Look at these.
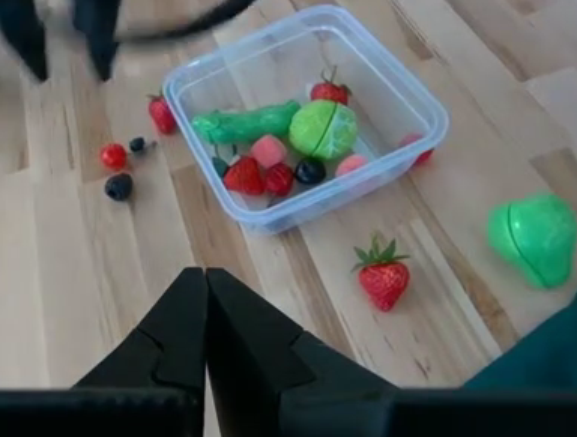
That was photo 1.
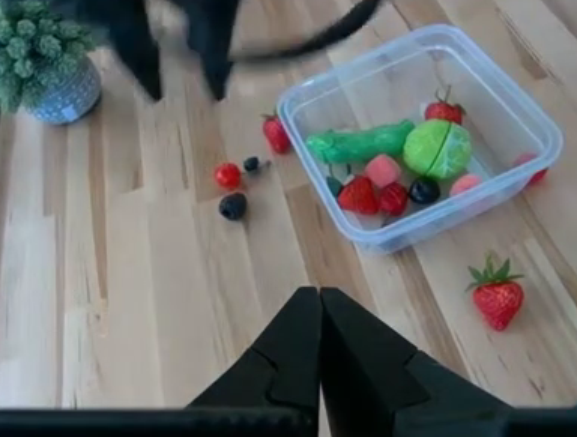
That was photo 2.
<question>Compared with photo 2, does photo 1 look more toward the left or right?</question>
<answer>right</answer>
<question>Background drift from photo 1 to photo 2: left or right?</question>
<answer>right</answer>
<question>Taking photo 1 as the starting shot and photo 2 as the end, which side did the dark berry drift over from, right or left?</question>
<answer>left</answer>
